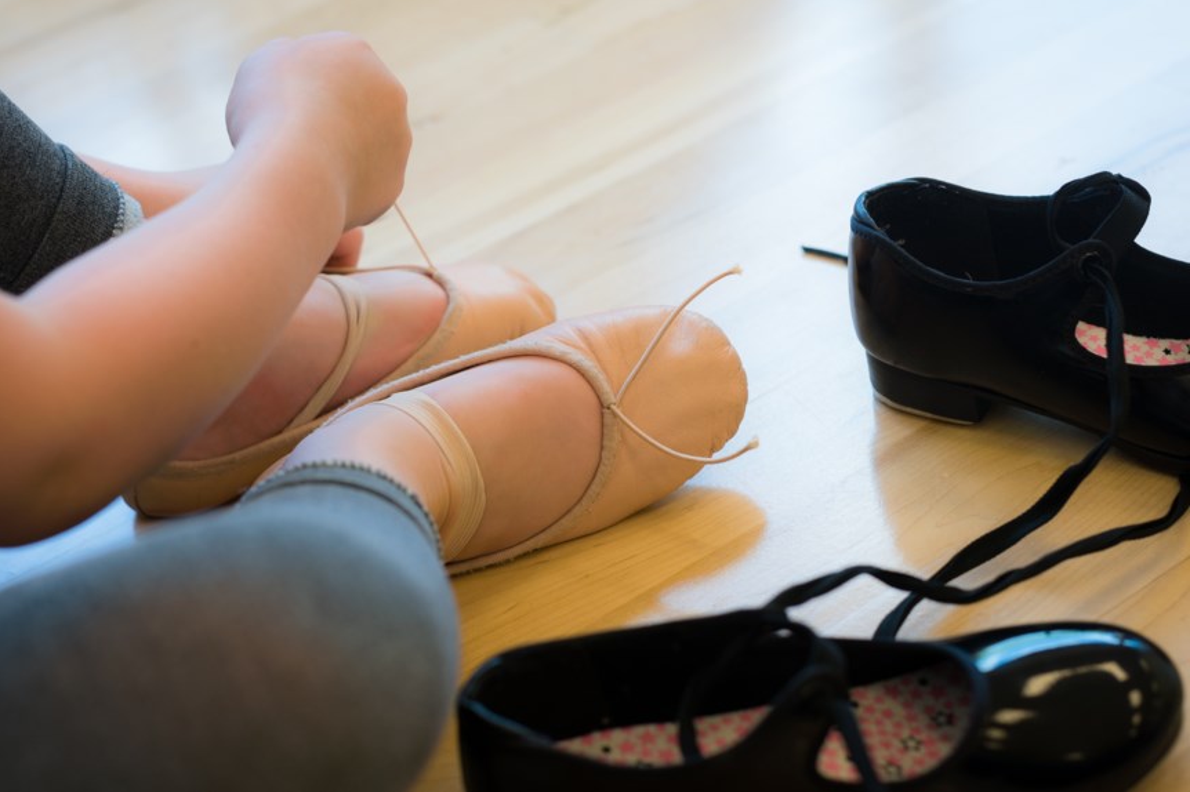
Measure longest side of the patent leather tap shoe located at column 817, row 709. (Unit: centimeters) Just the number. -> 19.8
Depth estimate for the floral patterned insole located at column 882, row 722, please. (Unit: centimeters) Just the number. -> 57.9
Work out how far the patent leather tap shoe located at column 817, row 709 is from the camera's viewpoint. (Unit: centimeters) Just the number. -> 54.7
